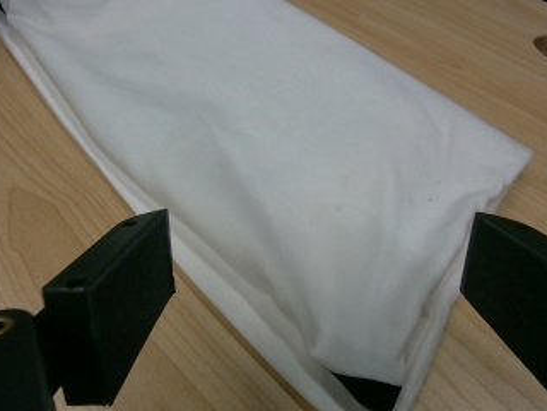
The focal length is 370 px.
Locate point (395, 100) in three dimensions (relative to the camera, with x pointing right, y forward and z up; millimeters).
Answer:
(71, 213, 61)

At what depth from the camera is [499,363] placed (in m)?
0.142

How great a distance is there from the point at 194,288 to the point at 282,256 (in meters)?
0.039

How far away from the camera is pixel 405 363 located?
5.46 inches

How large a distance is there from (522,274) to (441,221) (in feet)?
0.308

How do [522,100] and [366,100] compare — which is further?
[522,100]

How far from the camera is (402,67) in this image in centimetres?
26.7

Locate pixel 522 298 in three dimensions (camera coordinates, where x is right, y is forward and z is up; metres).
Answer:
(0.053, 0.077, -0.020)

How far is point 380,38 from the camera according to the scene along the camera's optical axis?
29.2 cm

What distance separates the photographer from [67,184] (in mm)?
182

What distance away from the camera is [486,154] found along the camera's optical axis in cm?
19.1

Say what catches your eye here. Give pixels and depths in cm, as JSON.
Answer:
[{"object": "cloth", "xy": [289, 172], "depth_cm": 19.0}]

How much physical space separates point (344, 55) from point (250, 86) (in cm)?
6.7

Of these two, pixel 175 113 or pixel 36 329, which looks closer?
pixel 36 329

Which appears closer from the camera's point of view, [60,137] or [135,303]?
[135,303]

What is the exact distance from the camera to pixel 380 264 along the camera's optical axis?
0.154 metres

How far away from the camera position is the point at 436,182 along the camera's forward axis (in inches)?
7.12

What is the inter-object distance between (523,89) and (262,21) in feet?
0.641
